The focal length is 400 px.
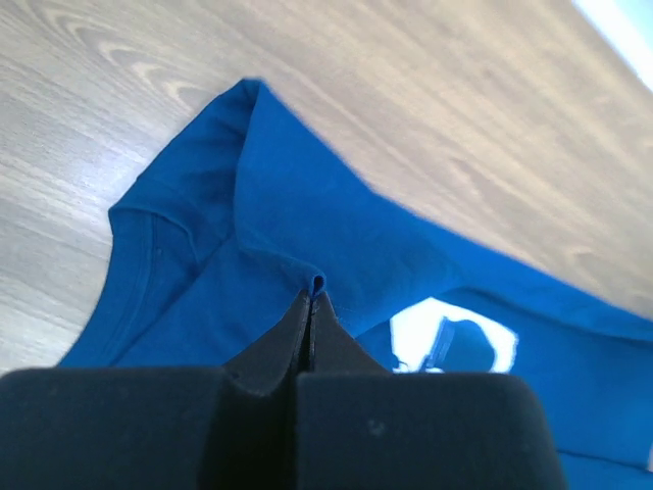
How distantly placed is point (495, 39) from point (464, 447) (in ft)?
1.42

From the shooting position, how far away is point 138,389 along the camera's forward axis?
1.30 inches

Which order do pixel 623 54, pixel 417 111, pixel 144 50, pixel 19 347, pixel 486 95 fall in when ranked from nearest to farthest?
1. pixel 19 347
2. pixel 144 50
3. pixel 417 111
4. pixel 486 95
5. pixel 623 54

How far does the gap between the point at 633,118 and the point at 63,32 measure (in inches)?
21.84

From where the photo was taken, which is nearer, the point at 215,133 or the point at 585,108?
the point at 215,133

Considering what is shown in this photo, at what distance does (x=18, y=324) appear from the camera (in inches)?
9.48

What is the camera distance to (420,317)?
0.35m

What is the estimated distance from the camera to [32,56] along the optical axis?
0.24 metres

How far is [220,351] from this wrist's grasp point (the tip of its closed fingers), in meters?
0.14

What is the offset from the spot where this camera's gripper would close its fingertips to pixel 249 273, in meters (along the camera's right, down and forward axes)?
(-0.048, -0.003, 0.125)

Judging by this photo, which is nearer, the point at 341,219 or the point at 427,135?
the point at 341,219

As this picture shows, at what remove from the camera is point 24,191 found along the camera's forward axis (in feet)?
0.79

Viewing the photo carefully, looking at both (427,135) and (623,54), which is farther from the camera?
(623,54)

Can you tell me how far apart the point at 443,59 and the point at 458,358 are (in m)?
0.27

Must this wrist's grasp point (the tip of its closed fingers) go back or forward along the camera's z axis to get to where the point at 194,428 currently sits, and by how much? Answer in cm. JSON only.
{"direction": "back", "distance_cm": 11.6}

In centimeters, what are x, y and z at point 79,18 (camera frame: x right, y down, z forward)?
(-15.8, -14.6, 25.0)

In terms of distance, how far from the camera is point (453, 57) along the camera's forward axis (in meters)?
0.36

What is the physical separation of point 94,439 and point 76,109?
0.28 m

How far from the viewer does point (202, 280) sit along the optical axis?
27.1 cm

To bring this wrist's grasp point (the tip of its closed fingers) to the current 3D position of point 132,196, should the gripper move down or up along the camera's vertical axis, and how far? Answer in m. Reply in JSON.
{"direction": "up", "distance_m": 0.052}

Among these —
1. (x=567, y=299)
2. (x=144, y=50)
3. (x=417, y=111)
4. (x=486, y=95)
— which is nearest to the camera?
(x=144, y=50)

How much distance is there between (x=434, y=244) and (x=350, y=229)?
0.09m

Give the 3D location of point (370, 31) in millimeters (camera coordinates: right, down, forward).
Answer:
(34, -179, 326)

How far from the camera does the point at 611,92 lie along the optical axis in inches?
17.27

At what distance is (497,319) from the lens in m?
0.38

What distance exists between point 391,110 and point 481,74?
0.11 m

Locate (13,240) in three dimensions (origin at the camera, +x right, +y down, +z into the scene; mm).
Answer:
(-191, -6, 239)
